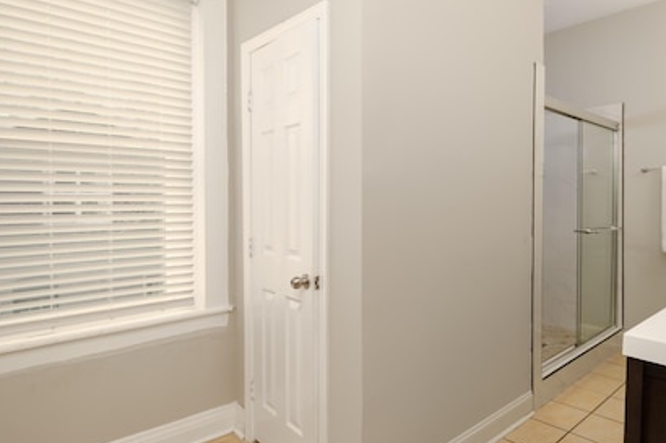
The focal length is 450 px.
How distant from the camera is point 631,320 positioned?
328 cm

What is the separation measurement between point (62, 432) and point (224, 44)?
1.93m

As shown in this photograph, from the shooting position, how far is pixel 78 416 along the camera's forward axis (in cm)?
210

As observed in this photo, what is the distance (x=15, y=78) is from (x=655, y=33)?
3960mm

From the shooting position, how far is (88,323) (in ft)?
7.10

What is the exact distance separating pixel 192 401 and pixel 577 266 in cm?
266

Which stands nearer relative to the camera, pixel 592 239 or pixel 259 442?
pixel 259 442

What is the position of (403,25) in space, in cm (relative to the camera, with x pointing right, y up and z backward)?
(28, 76, -171)

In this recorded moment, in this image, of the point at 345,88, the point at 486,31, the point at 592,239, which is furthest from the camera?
the point at 592,239

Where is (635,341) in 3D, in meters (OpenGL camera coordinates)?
(0.85, -0.34, -1.14)

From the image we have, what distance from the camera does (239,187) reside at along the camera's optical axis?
94.7 inches

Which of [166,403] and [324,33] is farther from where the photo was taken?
[166,403]

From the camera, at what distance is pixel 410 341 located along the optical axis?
70.5 inches

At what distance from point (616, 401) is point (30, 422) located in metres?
2.97

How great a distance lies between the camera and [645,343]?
1.12 meters

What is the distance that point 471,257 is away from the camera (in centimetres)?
204

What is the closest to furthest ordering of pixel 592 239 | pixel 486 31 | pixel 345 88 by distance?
pixel 345 88
pixel 486 31
pixel 592 239

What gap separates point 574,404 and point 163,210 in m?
2.54

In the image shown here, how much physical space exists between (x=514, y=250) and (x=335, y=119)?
48.6 inches

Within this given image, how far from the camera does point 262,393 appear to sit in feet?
7.40

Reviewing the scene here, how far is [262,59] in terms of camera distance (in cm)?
217

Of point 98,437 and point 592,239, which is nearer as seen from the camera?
point 98,437

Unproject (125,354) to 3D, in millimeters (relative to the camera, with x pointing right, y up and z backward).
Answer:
(-923, -611, -2208)
